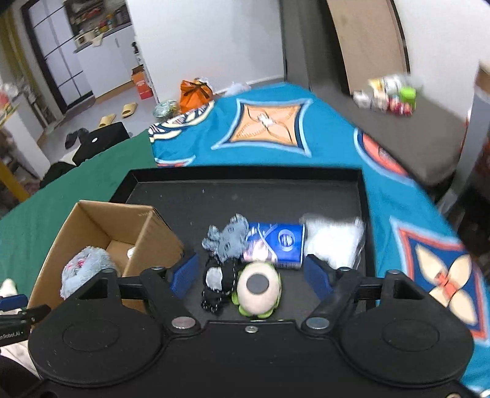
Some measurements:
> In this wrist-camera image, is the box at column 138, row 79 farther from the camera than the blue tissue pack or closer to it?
farther
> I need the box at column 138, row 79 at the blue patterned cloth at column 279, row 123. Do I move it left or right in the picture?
right
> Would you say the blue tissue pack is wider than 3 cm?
Yes.
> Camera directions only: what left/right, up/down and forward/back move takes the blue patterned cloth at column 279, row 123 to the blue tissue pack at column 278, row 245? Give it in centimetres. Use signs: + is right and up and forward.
-2.7, -21.0, -18.5
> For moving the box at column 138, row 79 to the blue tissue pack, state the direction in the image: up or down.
down
